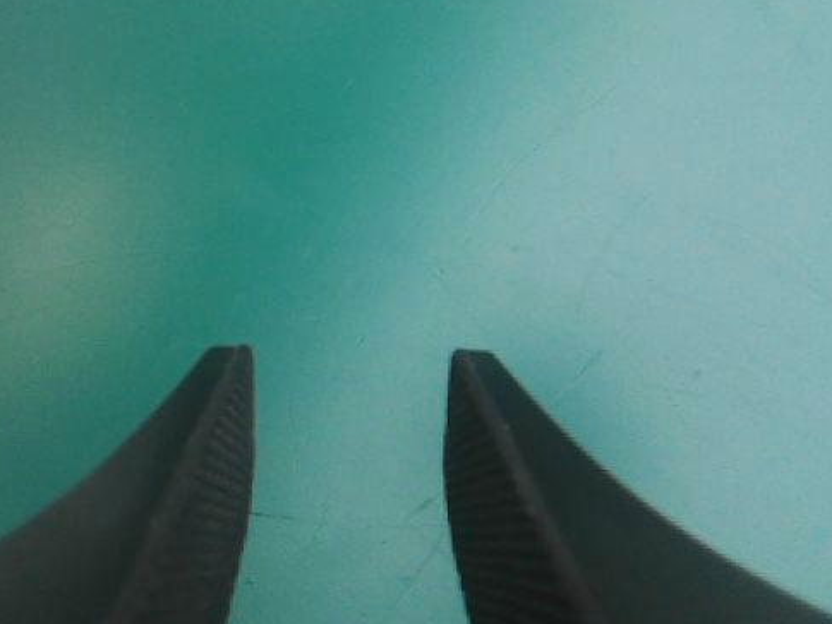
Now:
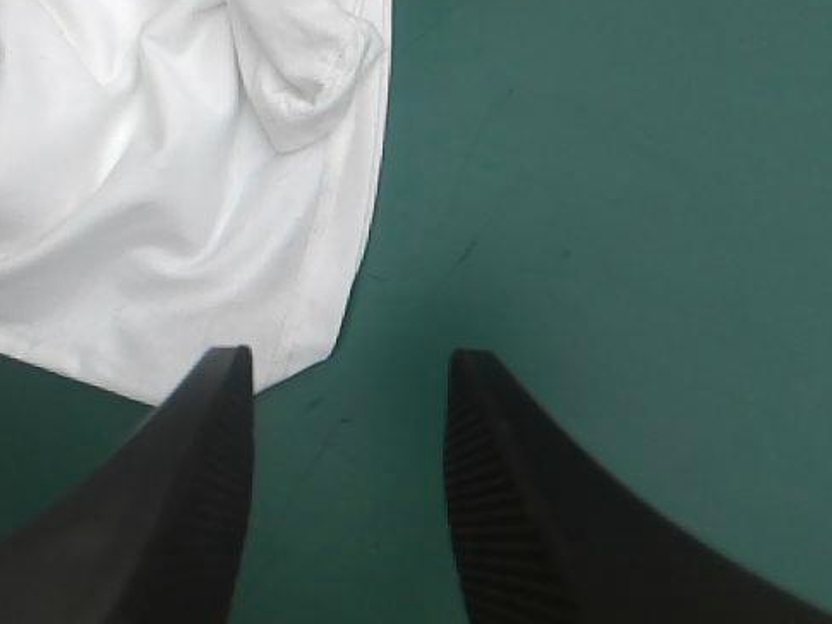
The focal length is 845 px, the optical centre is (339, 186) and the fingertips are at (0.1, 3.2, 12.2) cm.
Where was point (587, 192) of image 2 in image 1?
[722, 311]
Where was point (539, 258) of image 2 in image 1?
[668, 374]
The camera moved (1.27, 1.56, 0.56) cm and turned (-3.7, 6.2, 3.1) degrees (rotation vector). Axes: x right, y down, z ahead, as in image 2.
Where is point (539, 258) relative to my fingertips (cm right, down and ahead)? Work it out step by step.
Same point in image 1: (668, 374)
Lens distortion: small
Corrected for the turn = (668, 374) rotated by (3.7, -6.2, -3.1) degrees = (571, 297)
Parallax in y = 297 - 258 = 39 px
Pixels from centre = 297 - 186 = 111 px
Depth = (focal length * move down - pixels from centre * move ahead) / parallax = (845 * 1.56 - 111 * 0.56) / 39 = (1318.2 - 62.16) / 39 = 1256.04 / 39 = 32.2 cm
Right of the camera = (x - centre x) * depth / focal length = (539 - 339) * 32.2 / 845 = 7.6 cm
Down from the camera = (y - centre y) * depth / focal length = (258 - 186) * 32.2 / 845 = 2.7 cm
Offset = (right, down, depth) - fingertips = (7.6, 2.7, 32.2) - (0.1, 3.2, 12.2) = (7.5, -0.5, 20.0) cm
Between the fingers? no
